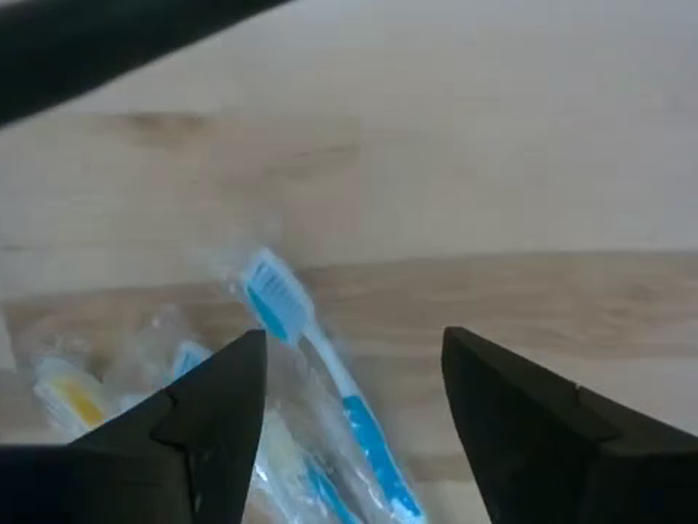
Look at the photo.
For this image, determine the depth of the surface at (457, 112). 15.0 cm.
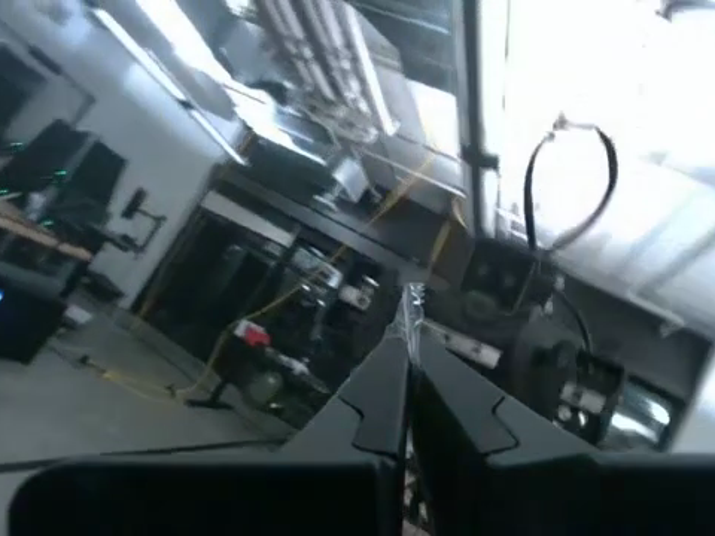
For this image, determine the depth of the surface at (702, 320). 444.4 cm.
